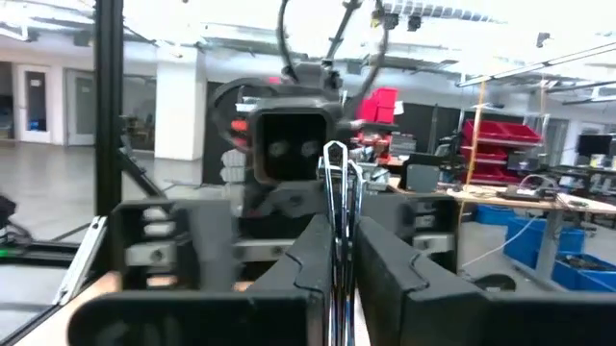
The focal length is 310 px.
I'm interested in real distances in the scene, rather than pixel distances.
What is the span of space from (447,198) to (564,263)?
3.156m

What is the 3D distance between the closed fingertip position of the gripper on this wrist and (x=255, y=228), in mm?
74

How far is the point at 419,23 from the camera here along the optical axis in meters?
3.763

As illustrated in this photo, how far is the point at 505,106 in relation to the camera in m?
4.615

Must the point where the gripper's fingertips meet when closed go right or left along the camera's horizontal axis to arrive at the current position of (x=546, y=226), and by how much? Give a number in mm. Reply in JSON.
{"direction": "right", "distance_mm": 1925}

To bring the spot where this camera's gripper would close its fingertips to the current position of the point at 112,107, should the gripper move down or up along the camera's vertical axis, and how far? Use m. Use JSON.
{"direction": "up", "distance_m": 0.140}

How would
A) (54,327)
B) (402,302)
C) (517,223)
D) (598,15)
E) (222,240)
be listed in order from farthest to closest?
(598,15) → (517,223) → (54,327) → (222,240) → (402,302)

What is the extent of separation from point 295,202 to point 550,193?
2828 mm

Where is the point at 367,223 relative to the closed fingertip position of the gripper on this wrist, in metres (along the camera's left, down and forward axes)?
(-0.007, -0.003, -0.013)

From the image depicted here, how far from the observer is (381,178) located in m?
2.106

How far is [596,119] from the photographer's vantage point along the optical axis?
14.606 ft

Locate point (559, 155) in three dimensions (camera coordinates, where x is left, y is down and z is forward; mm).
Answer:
(-3671, -288, 4497)

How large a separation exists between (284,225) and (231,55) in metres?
4.965

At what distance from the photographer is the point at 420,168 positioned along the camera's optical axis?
2044mm

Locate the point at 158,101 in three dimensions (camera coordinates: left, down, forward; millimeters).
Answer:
(2291, -1114, 4666)

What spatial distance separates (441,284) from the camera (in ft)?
0.197

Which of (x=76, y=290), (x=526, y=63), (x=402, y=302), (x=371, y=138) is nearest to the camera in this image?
(x=402, y=302)

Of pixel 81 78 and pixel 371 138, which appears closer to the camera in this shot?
pixel 371 138

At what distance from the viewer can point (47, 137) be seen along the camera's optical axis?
4434 millimetres

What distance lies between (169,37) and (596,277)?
5.470m

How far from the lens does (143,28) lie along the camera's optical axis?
4.269 meters

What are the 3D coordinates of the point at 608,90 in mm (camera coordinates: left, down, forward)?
(-4294, -1208, 4406)

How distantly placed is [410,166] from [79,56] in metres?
4.763

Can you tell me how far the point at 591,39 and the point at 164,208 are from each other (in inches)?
210.82

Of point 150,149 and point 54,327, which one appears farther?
point 150,149

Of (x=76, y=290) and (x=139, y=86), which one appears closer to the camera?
(x=76, y=290)

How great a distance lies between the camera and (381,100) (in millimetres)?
2109
